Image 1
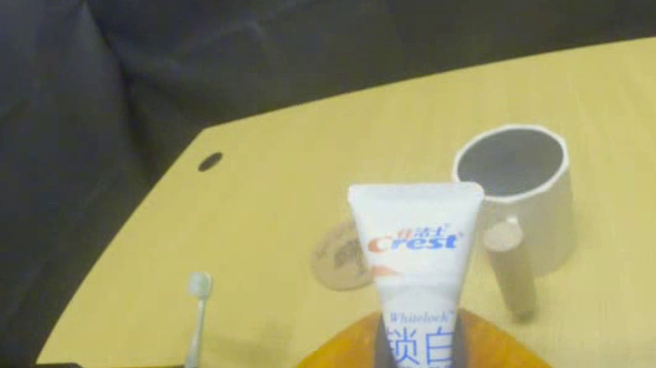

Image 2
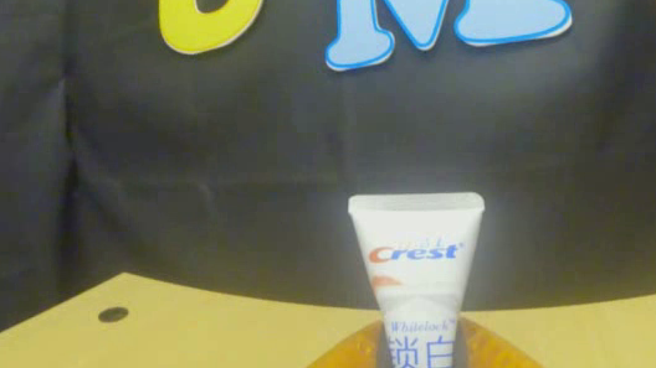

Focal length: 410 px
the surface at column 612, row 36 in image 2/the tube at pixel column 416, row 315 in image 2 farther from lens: The surface at column 612, row 36 in image 2.
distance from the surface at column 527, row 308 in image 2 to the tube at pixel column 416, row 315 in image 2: 483 millimeters.
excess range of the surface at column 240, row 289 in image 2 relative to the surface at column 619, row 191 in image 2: 354 millimeters.
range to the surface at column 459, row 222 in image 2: 132 millimeters.
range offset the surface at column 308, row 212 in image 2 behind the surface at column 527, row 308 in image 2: 150 millimeters.
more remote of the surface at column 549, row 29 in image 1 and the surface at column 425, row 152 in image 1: The surface at column 549, row 29 in image 1.
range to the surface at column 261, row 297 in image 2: 749 millimeters.
